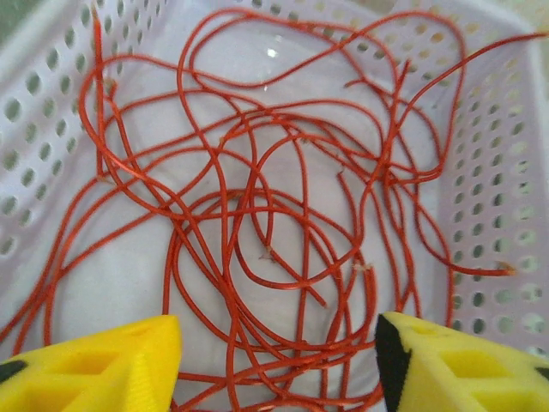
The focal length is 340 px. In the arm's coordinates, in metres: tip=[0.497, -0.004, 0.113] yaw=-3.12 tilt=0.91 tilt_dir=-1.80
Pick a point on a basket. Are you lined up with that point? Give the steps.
Basket: pixel (489, 197)
Spot straight below the gripper: (228, 342)
Error right in the picture ≈ 0.153 m
Error up in the picture ≈ 0.083 m
Picture right, in the arm's axes = (cos(yaw), sin(yaw)) = (cos(-3.12), sin(-3.12)) = (-1.000, -0.022)
Picture up, in the arm's axes = (-sin(yaw), cos(yaw)) = (0.022, -1.000)
Move = error right · picture right + error up · picture up = 0.153 · (-1.000, -0.022) + 0.083 · (0.022, -1.000) = (-0.151, -0.086) m
Target = tip + move = (0.497, -0.004) + (-0.151, -0.086) = (0.346, -0.090) m
Length of the move = √((-0.151)² + (-0.086)²) = 0.174 m
Lined up (within 0.02 m)? 0.174 ≥ 0.02, so no
